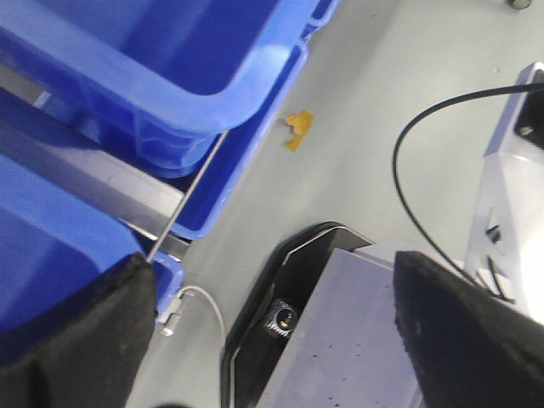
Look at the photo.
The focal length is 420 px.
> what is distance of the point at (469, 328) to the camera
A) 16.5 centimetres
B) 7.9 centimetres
B) 7.9 centimetres
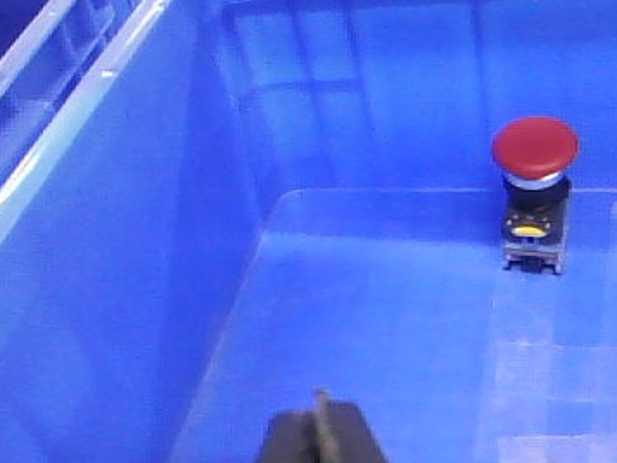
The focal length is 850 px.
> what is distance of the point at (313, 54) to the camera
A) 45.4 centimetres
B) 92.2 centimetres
A) 45.4 centimetres
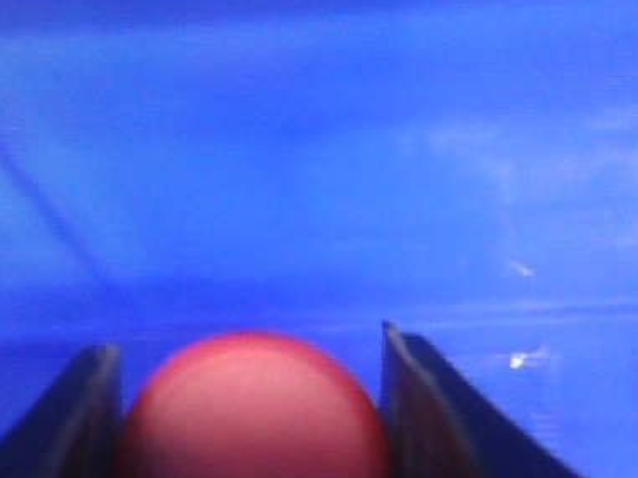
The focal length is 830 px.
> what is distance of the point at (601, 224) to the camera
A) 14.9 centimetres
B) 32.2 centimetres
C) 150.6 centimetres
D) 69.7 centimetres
A) 14.9 centimetres
